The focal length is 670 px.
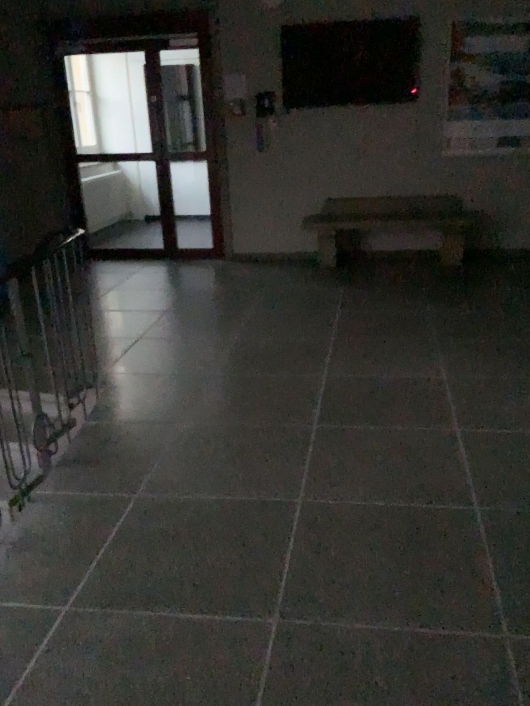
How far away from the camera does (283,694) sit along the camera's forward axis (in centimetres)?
180

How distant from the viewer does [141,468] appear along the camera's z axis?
3017 mm

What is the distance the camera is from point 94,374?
162 inches

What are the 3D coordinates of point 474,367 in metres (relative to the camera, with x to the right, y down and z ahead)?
(1.22, 0.09, 3.88)

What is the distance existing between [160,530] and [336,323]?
2593mm

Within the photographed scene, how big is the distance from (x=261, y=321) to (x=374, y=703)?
3.42 metres

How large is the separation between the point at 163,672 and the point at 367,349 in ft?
8.96

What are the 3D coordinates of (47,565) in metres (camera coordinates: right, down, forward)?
(-0.77, 0.75, 2.39)

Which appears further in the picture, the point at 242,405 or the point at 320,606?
the point at 242,405

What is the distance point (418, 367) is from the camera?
394cm

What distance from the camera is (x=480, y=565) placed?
2258mm

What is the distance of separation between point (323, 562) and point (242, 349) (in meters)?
2.26

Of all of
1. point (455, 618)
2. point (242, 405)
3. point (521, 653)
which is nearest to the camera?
point (521, 653)

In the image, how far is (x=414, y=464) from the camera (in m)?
2.89

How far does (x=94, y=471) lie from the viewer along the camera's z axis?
3005mm

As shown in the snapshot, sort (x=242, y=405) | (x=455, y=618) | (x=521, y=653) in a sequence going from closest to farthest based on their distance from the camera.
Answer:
(x=521, y=653), (x=455, y=618), (x=242, y=405)

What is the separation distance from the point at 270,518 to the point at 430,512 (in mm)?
613

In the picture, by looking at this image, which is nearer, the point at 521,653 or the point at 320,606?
the point at 521,653

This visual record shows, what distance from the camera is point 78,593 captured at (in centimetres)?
223

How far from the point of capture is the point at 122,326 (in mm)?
4989

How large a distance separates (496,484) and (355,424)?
0.79 meters

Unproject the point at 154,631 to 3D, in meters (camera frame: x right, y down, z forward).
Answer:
(-0.34, 0.85, 2.05)
